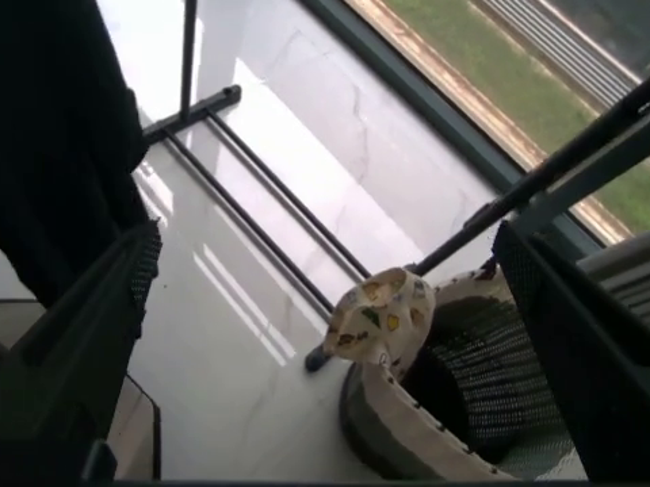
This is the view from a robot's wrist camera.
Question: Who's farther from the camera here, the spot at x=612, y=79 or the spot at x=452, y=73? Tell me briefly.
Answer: It would be the spot at x=452, y=73.

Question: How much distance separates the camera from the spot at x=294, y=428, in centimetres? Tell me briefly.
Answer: Roughly 93cm from the viewpoint.

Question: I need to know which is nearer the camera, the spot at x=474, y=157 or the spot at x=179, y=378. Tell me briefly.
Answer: The nearer one is the spot at x=179, y=378.

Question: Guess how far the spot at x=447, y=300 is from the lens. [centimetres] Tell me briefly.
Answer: About 79cm from the camera.

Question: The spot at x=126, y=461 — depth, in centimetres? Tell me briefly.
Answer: Depth: 60cm.

